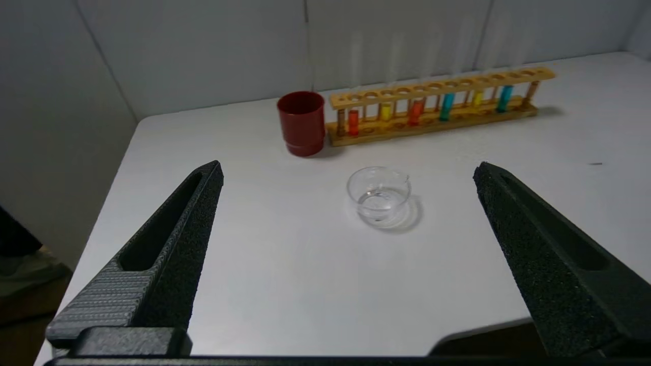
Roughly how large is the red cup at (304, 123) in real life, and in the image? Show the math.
Real size ≈ 11.3 cm
Opposite edges: (297, 91), (311, 155)
Size in the image = √((311 - 297)² + (155 - 91)²) = 66 px
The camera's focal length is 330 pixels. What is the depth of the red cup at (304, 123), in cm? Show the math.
Depth = focal length × real size / size in the image = 330 × 11.3 / 66 = 56.5 cm
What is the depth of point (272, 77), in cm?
72.3
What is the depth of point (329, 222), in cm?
46.8
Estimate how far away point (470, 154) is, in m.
0.554
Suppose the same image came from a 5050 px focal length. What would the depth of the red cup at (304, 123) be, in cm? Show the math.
Depth = focal length × real size / size in the image = 5050 × 11.3 / 66 = 864.6 cm
